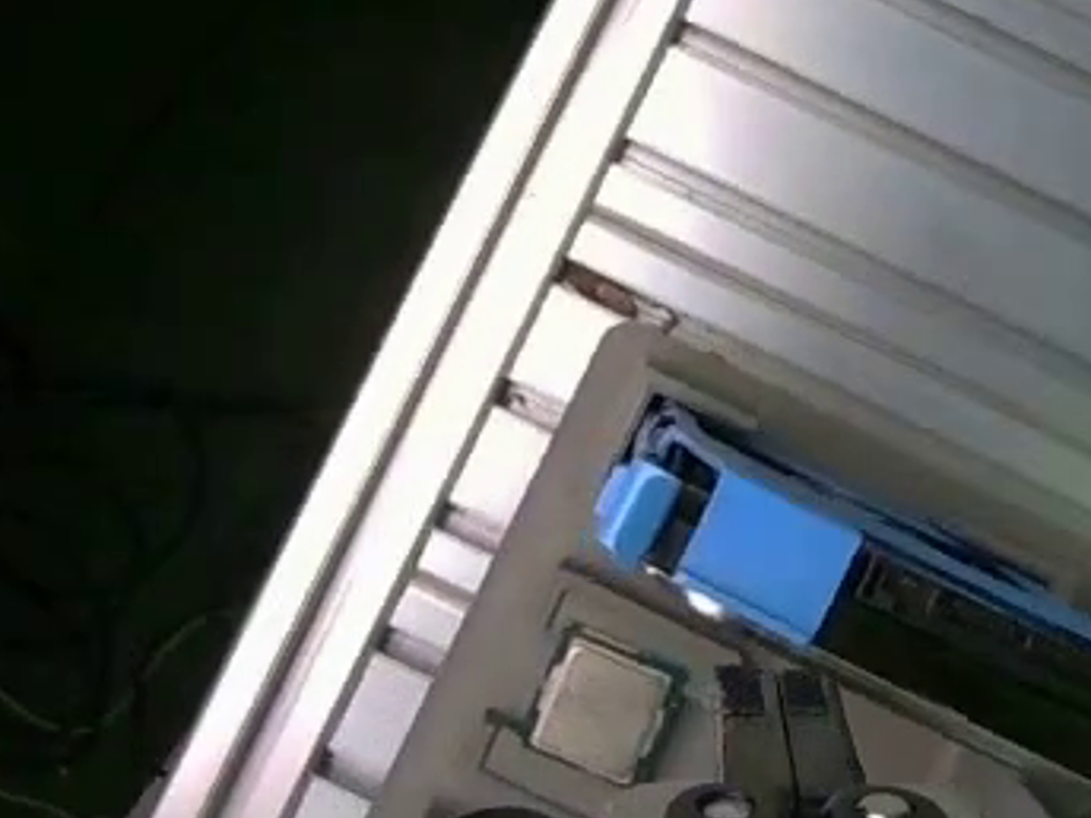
need width of the processor chip
Tell me briefly. 3.5 centimetres, roughly.
please estimate depth for the processor chip
Tell me briefly. Somewhere near 34.4 centimetres.
